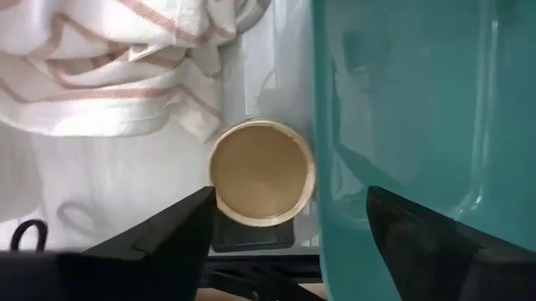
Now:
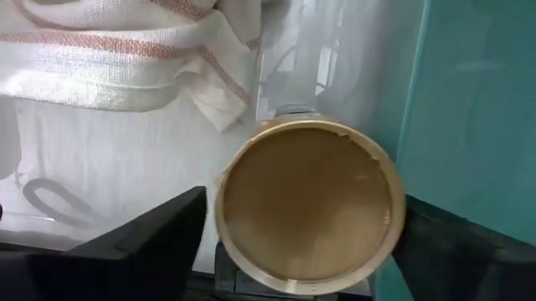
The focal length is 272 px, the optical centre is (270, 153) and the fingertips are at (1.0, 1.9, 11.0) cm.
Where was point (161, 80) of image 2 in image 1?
[155, 111]
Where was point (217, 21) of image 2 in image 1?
[187, 65]
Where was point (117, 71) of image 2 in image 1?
[126, 110]
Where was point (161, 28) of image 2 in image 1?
[151, 77]
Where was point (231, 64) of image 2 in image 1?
[203, 93]
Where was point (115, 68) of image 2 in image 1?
[125, 108]
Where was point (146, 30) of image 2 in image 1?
[141, 80]
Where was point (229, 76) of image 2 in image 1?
[204, 101]
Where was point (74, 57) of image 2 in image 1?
[97, 105]
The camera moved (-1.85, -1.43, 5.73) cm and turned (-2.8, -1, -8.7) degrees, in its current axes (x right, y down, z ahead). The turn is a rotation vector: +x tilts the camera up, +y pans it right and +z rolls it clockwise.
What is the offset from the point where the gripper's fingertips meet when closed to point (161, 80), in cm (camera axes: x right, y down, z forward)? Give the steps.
Same point in image 1: (155, 111)
Lens distortion: small
Corrected for the turn = (155, 111) rotated by (2.8, 1, 8.7) degrees = (168, 81)
Disparity in x = 168 − 161 = 7 px, too small to triangulate
Estimated depth ≈ 12.6 cm
Right of the camera = (x − centre x) × depth ÷ focal length = (161 − 270) × 12.6 ÷ 272 = -5.0 cm
Down from the camera = (y − centre y) × depth ÷ focal length = (80 − 153) × 12.6 ÷ 272 = -3.4 cm
From the fingertips = (right, down, depth) − fingertips = (-5.0, -3.4, 12.6) − (1.0, 1.9, 11.0) = (-6.0, -5.3, 1.6) cm
Is that point where the fingertips would close? no
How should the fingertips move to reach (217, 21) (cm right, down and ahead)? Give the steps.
Same point in image 1: (187, 65)
Lens distortion: small
Corrected for the turn = (187, 65) rotated by (2.8, 1, 8.7) degrees = (206, 39)
Disparity in y = 39 − 21 = 18 px
Pixels from centre = 39 − 153 = -114 px
Depth = (focal length × move down − pixels from centre × move ahead) ÷ disparity = (272 × (-1.43) − (-114) × 5.73) ÷ 18 = (-388.96 − (-653.22)) ÷ 18 = 264.26 ÷ 18 = 14.7 cm
Right of the camera = (x − centre x) × depth ÷ focal length = (217 − 270) × 14.7 ÷ 272 = -2.9 cm
Down from the camera = (y − centre y) × depth ÷ focal length = (21 − 153) × 14.7 ÷ 272 = -7.1 cm
From the fingertips = (right, down, depth) − fingertips = (-2.9, -7.1, 14.7) − (1.0, 1.9, 11.0) = (-3.9, -9.0, 3.7) cm
Is that point where the fingertips would close? no
